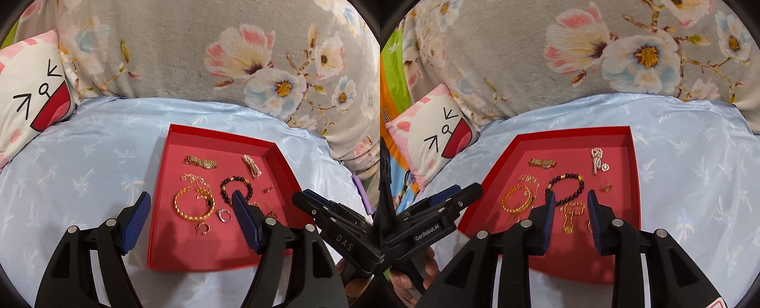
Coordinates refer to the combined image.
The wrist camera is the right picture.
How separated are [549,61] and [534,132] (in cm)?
20.8

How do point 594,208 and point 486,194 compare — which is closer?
point 594,208

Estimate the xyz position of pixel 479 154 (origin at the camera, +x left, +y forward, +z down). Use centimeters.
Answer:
(28.1, 38.7, -1.6)

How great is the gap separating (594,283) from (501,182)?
237 mm

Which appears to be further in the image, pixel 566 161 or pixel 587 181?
pixel 566 161

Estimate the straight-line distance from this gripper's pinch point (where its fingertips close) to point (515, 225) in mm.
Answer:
65

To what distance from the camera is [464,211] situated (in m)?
0.24

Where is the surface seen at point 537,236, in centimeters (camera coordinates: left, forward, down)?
(1.8, 7.0, 4.2)

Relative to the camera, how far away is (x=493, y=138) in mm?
401

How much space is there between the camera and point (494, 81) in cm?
38.5

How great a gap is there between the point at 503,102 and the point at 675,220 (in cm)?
56.5

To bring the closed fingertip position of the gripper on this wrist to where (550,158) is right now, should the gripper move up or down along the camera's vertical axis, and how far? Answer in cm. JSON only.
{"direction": "up", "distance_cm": 3.8}

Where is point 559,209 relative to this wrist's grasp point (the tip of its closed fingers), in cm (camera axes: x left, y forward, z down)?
(1.8, 8.2, 3.9)

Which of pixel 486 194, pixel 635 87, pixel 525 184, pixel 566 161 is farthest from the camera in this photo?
pixel 635 87

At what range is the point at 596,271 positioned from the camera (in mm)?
134

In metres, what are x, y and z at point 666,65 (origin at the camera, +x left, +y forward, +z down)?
(-0.245, 0.262, -0.242)

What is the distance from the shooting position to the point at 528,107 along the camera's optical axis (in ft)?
1.52

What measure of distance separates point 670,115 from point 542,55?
35.3cm

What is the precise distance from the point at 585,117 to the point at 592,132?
0.09 meters

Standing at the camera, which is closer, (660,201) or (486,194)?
(660,201)

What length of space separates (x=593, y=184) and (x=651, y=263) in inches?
7.01

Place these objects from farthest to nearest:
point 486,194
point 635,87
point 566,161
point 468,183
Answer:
point 635,87, point 468,183, point 566,161, point 486,194

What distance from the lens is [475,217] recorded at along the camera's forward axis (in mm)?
193

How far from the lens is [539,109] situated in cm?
43.6

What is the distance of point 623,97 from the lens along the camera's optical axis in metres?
0.35

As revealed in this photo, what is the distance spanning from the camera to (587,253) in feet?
0.51

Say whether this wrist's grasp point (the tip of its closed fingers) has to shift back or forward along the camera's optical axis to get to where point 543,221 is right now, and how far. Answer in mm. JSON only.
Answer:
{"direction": "back", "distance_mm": 48}
